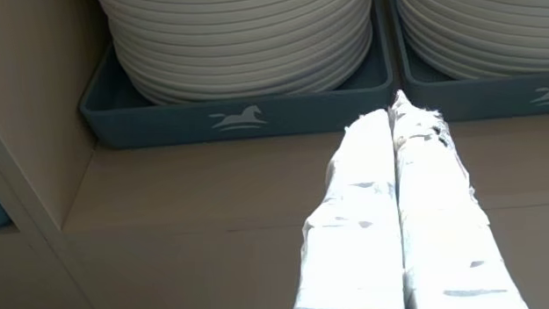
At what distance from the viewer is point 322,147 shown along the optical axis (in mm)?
439

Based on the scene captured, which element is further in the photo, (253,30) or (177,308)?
(177,308)

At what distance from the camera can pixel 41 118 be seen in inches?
16.44

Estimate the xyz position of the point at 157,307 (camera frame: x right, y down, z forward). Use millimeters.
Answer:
(-93, 124, 471)

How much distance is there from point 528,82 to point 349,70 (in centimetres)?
14.5

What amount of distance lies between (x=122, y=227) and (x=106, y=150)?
0.09 metres

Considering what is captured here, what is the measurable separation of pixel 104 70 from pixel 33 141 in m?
0.11

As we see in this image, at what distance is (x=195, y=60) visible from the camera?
427mm

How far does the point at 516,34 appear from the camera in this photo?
39.3cm

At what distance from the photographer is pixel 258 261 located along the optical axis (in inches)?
16.79

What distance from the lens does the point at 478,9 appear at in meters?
0.40

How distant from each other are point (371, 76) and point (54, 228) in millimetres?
269

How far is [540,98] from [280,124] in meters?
0.20

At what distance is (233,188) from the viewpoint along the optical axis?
42.4 cm

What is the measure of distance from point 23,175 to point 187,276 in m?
0.14

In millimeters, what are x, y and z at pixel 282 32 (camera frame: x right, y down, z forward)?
(7, -89, 415)

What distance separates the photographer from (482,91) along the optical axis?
0.41 meters

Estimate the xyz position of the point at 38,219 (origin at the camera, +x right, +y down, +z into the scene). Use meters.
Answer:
(-0.164, 0.046, 0.417)

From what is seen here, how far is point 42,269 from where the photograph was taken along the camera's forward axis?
44.8cm
